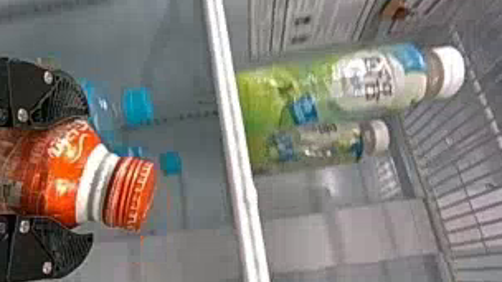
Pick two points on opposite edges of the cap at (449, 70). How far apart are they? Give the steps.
Actual size ≈ 4.0 cm
Edge pixels: (448, 46), (452, 97)
Size in the image = √((452 − 448)² + (97 − 46)²) = 51 px
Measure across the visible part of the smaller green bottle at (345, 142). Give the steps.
Actual size ≈ 14.6 cm
Edge pixels: (267, 151), (389, 137)
Size in the image = √((389 − 267)² + (151 − 137)²) = 123 px
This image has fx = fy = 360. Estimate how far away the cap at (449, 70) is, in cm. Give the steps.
Distance = focal length × actual size / size in the image = 360 × 4.0 / 51 = 28.2 cm
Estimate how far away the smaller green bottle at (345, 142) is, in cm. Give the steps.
Distance = focal length × actual size / size in the image = 360 × 14.6 / 123 = 42.7 cm
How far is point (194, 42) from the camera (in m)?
0.43
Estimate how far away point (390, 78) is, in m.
0.27
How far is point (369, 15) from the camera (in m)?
0.42
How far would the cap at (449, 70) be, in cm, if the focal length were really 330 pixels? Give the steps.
Distance = focal length × actual size / size in the image = 330 × 4.0 / 51 = 25.9 cm
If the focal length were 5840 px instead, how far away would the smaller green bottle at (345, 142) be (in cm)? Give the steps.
Distance = focal length × actual size / size in the image = 5840 × 14.6 / 123 = 693.2 cm
